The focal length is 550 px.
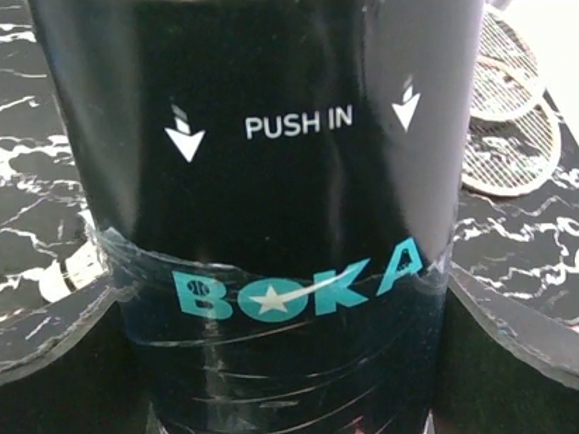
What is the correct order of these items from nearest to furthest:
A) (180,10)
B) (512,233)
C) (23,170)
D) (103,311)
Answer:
(180,10), (103,311), (23,170), (512,233)

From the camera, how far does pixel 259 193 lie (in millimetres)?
63

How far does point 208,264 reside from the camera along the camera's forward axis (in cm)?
7.1

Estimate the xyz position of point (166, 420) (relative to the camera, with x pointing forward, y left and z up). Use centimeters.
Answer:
(7.1, 1.6, -2.6)

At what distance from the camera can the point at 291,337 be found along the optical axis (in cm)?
7.8

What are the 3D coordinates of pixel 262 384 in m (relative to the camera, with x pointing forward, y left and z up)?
(0.084, 0.004, -0.025)

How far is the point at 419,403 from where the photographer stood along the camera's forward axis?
0.214 ft

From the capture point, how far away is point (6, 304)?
37.0cm

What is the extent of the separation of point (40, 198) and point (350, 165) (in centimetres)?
39.9

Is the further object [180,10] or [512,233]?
[512,233]

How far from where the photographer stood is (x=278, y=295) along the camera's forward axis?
0.074 meters

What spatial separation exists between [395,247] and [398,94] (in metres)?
0.025

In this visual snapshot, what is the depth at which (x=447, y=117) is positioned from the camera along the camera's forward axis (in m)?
0.070

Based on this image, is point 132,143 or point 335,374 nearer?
point 132,143

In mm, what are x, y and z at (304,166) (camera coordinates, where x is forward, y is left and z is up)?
(61, -2, 6)

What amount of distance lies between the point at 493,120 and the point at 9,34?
515 mm

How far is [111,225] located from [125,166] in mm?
13

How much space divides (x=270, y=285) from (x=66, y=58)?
3.7 cm

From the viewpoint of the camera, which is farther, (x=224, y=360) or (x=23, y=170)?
(x=23, y=170)

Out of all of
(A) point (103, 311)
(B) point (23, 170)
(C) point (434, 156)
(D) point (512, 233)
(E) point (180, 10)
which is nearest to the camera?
(E) point (180, 10)

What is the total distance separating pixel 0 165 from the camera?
41.4 cm

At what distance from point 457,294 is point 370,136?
51mm

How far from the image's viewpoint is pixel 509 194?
0.595 meters
